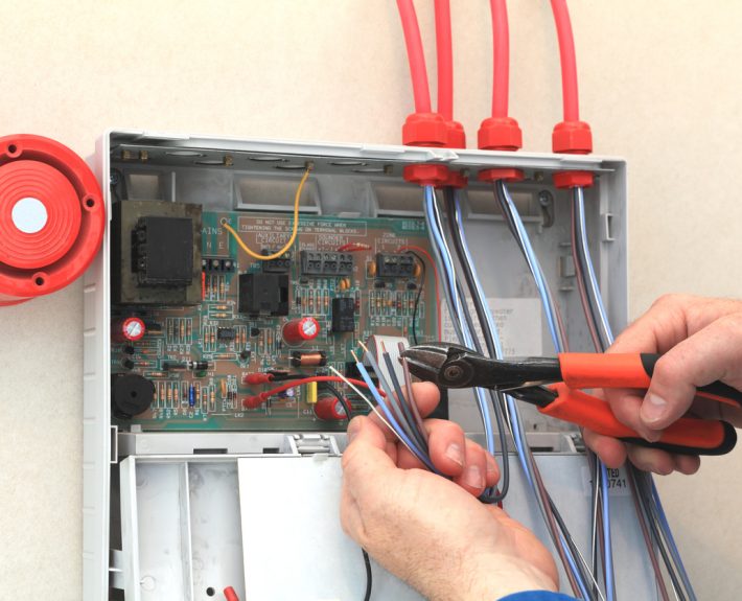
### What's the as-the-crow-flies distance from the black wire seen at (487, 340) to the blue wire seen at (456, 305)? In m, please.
0.031 m

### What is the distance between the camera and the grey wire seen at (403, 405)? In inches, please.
35.1 in

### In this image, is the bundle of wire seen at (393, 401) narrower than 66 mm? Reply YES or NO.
YES

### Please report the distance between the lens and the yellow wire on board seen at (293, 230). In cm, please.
100.4 cm

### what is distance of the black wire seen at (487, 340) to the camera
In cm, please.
99.1 cm

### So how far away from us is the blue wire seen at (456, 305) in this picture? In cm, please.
99.1 cm

